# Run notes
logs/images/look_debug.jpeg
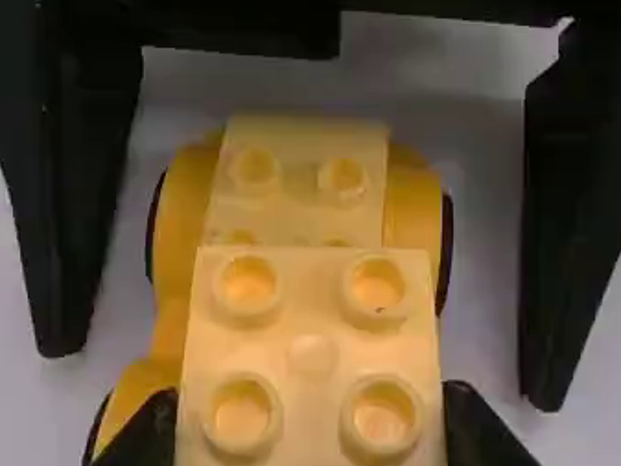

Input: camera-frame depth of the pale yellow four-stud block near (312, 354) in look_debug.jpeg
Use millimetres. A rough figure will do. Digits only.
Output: 90
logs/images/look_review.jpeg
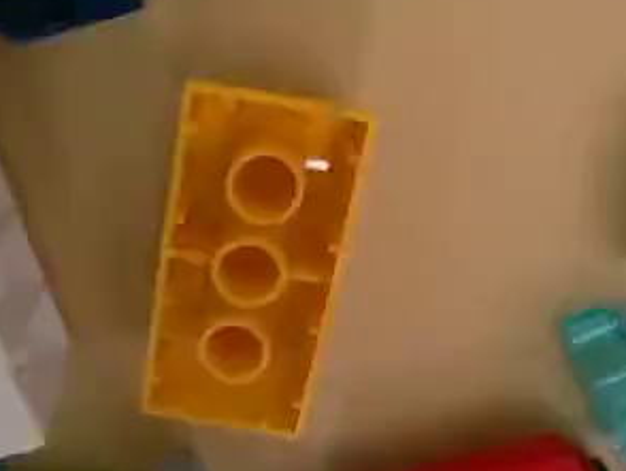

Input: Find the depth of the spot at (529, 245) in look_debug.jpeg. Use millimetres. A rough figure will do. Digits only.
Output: 158
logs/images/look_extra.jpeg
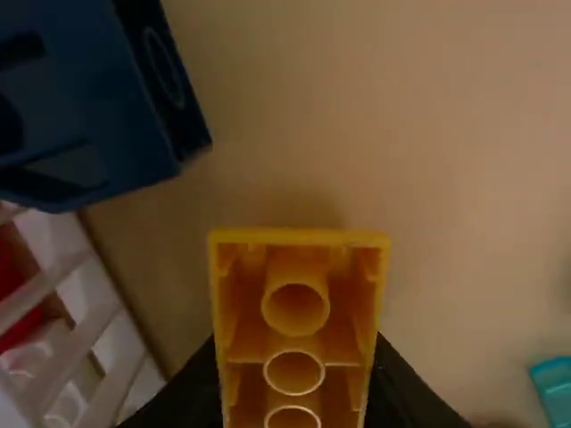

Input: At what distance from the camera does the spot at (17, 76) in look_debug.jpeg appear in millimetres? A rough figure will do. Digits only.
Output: 127
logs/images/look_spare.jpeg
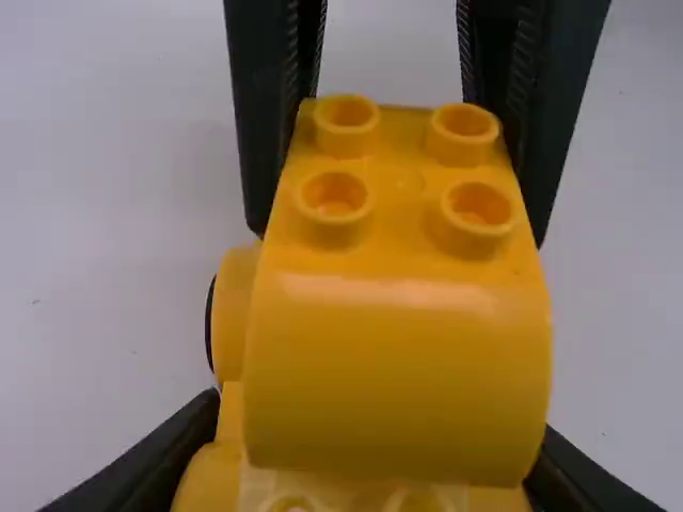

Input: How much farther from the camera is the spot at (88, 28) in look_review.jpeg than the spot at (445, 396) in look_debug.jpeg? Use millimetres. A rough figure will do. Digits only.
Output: 67
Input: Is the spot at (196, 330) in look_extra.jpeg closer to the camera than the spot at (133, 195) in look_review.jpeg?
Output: Yes.
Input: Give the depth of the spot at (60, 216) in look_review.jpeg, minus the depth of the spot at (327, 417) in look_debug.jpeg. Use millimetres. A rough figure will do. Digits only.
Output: 84
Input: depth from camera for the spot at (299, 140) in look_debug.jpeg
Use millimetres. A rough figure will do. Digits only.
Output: 136
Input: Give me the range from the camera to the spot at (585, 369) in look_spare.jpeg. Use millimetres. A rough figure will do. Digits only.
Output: 114
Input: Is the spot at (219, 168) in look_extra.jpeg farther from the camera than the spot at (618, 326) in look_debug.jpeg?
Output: No.
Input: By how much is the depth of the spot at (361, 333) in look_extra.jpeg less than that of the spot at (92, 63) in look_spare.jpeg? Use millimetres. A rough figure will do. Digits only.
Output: 137
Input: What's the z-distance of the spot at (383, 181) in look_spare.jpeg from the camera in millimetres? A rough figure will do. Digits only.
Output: 58
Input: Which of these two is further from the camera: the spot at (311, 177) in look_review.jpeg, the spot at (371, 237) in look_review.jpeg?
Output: spot at (371, 237) in look_review.jpeg
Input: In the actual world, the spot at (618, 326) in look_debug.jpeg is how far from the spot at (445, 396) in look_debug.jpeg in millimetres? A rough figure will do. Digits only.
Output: 90
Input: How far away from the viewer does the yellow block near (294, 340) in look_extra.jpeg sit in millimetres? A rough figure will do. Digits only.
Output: 69
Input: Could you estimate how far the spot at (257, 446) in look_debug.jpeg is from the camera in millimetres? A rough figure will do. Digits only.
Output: 83
